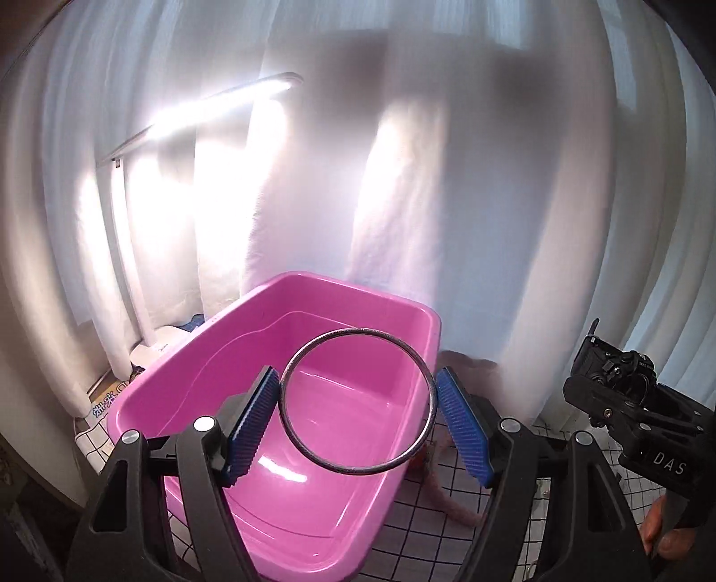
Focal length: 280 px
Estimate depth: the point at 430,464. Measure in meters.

approximately 0.316m

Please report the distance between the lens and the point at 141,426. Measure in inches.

approximately 7.4in

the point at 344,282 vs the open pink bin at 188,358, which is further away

the point at 344,282

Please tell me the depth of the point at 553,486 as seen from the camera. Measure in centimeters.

approximately 5.4cm

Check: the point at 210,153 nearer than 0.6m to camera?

yes

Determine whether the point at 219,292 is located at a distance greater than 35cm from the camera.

yes

